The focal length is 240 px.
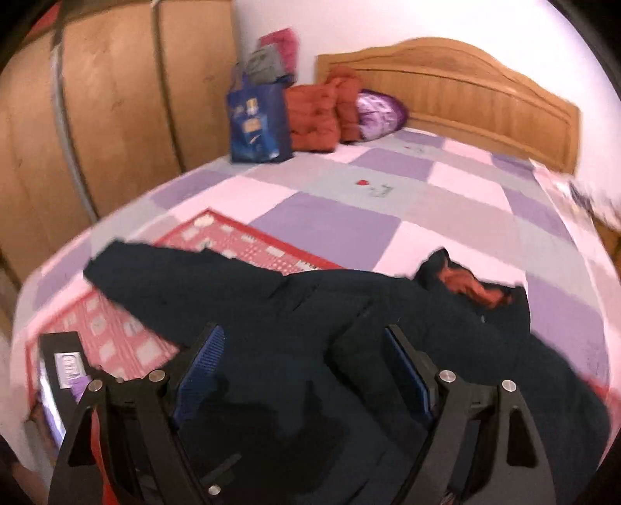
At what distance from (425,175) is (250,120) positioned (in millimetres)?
718

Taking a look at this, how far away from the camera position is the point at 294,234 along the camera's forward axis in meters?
0.51

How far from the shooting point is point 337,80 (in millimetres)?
1071

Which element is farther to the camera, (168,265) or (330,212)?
(330,212)

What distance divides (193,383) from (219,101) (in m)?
2.52

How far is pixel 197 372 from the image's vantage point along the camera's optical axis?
0.256ft

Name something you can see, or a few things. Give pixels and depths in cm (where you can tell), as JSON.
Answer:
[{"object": "red-and-pink checked mat", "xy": [241, 241], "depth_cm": 50.6}, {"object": "purple-and-white patchwork bedspread", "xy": [330, 222], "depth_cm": 54.2}, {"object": "wooden wardrobe", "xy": [97, 117]}, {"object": "wooden headboard", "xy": [466, 93], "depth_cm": 96.1}, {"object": "purple pillow", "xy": [379, 115], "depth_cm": 105.0}, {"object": "blue bag", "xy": [256, 121], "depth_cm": 82.9}]

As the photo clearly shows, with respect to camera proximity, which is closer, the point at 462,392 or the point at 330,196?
the point at 462,392

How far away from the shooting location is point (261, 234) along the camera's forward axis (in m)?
0.52

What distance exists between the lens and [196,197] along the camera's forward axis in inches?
28.61

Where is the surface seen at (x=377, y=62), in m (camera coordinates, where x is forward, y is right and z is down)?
(1.197, 0.517, -1.410)

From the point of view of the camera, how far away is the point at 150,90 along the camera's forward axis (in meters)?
1.29

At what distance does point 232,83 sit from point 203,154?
2.572 feet

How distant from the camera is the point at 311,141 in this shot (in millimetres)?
975

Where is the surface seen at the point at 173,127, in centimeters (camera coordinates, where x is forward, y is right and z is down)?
(162.6, -116.4, -117.7)

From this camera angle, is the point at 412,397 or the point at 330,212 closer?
the point at 412,397

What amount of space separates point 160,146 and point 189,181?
1.26 m

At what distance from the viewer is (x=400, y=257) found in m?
0.43
